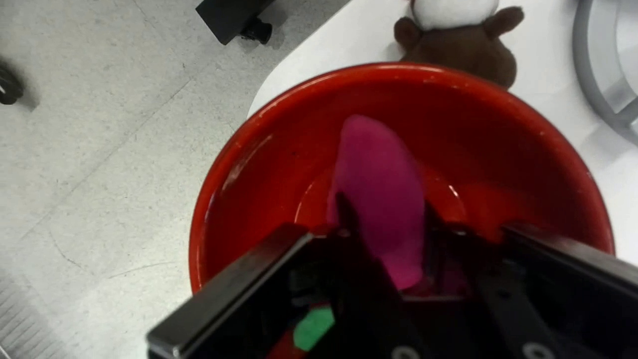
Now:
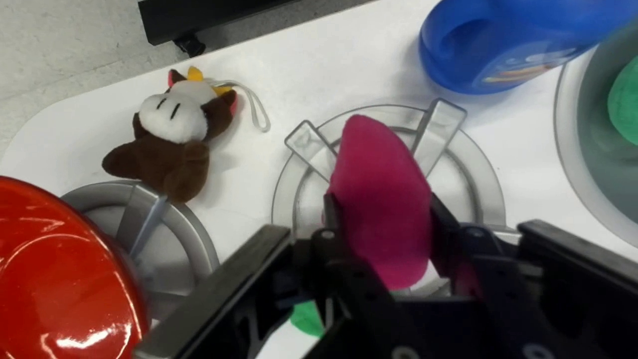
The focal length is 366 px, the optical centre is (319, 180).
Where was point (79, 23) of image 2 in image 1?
[140, 61]
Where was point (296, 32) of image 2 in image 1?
out of view
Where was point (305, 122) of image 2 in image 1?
out of view
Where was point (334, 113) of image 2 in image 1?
out of view
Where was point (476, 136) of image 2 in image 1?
out of view
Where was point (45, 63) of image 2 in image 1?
[126, 111]
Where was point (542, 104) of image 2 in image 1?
out of view
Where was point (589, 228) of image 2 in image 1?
out of view
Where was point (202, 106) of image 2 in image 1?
out of view
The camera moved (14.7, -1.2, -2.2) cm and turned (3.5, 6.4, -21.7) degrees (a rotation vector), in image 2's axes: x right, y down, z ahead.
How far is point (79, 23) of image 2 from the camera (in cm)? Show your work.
Match in image 1: (140, 61)
Lens distortion: small
Without the rotation = (140, 61) rotated by (-3.5, -6.4, 21.7) degrees = (148, 12)
Shift in x = 148 − 79 = 69 px
Pixels from centre = 148 − 319 = -171 px
Depth = (focal length × move right − pixels from centre × move ahead) ÷ shift = (366 × 14.7 − (-171) × (-2.2)) ÷ 69 = (5380.2 − 376.2) ÷ 69 = 5004 ÷ 69 = 72.5 cm
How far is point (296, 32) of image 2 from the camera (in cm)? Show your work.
Match in image 1: out of view, so can't triangulate
Depth by eye ≈ 22.1 cm
